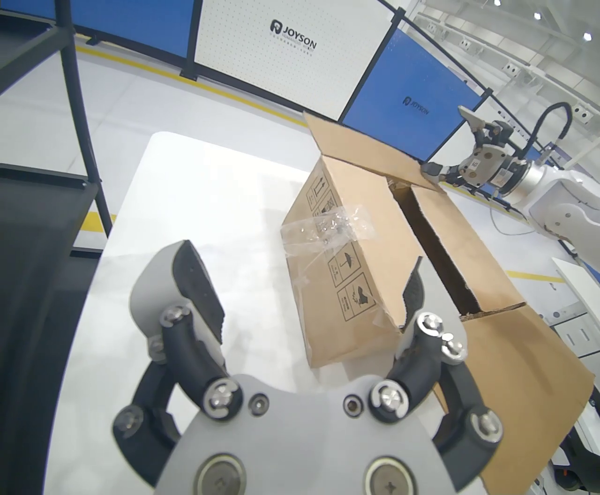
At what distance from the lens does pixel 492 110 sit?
2.462 meters

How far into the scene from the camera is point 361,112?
238.5 cm

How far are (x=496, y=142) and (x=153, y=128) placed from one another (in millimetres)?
1683

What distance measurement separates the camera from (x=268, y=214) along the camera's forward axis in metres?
0.425

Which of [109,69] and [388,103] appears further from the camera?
[388,103]

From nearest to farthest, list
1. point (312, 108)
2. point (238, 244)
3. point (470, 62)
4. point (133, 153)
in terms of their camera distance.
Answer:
point (238, 244) < point (133, 153) < point (312, 108) < point (470, 62)

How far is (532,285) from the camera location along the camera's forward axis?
2.504m

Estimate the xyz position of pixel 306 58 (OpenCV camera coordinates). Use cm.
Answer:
(0.2, -167.4, 192.2)

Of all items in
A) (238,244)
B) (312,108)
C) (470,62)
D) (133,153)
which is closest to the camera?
(238,244)

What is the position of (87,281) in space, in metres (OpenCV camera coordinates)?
(-0.716, 0.110, 0.697)

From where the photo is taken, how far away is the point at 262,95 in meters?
2.103

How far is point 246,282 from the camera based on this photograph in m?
0.326

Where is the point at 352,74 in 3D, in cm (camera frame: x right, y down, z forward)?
(44.0, -164.5, 207.5)

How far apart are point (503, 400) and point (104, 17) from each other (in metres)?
2.755

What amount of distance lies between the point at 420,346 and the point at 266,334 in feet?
0.825

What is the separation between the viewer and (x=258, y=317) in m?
0.302

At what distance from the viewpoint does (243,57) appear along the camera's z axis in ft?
6.038

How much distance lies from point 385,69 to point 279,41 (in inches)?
40.00

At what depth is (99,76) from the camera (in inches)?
54.28

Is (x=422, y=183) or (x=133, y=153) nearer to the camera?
(x=422, y=183)

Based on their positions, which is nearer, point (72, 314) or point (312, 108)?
point (72, 314)

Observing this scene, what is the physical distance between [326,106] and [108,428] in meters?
2.684

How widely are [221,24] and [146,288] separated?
241.3 cm
